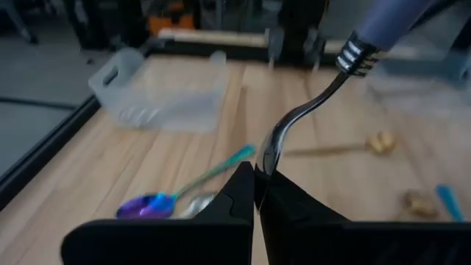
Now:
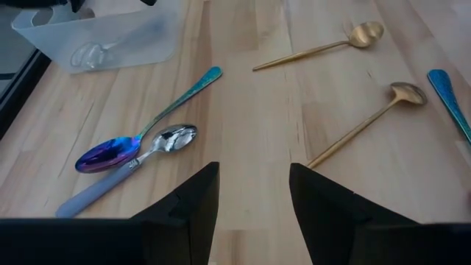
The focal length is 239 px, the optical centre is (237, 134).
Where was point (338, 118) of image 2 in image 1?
[360, 215]
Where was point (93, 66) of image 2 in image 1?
[138, 125]
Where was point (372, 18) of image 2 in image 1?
[384, 130]
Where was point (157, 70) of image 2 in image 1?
[195, 137]
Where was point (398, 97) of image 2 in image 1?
[413, 205]
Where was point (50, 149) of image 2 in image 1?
[83, 193]
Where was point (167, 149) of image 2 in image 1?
hidden
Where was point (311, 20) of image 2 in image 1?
[333, 121]
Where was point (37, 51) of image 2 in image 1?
[93, 97]
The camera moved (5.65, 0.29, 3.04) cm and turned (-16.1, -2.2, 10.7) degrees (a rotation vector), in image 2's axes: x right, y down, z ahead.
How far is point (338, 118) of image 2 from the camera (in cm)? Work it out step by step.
Same point in image 1: (360, 215)
Lens distortion: small
Without the rotation = (360, 215) rotated by (16.1, 2.2, -10.7) degrees = (373, 122)
Parallax in x = 373 - 338 = 35 px
Pixels from centre = 373 - 237 = 136 px
Depth = (focal length * move right - pixels from centre * move ahead) / parallax = (239 * 5.65 - 136 * 3.04) / 35 = (1350.35 - 413.44) / 35 = 936.91 / 35 = 26.8 cm
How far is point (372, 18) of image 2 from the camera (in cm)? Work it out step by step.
Same point in image 1: (384, 130)
Lens distortion: small
Without the rotation = (384, 130) rotated by (16.1, 2.2, -10.7) degrees = (397, 29)
Parallax in x = 397 - 372 = 25 px
Pixels from centre = 397 - 237 = 160 px
Depth = (focal length * move right - pixels from centre * move ahead) / parallax = (239 * 5.65 - 160 * 3.04) / 25 = (1350.35 - 486.4) / 25 = 863.95 / 25 = 34.6 cm
